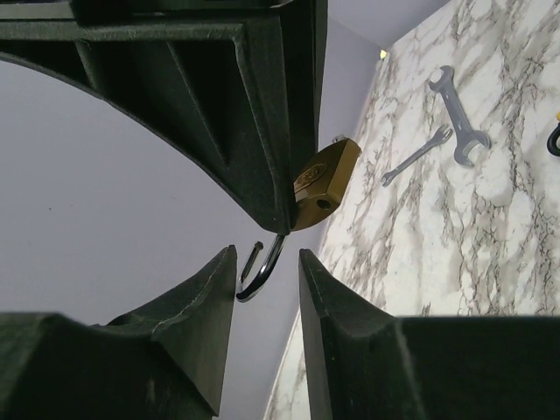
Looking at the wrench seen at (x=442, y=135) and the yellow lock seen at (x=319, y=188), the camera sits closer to the yellow lock.
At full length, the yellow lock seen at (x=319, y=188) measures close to 1.5 in.
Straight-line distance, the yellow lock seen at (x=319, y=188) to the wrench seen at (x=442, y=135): 18.2 in.
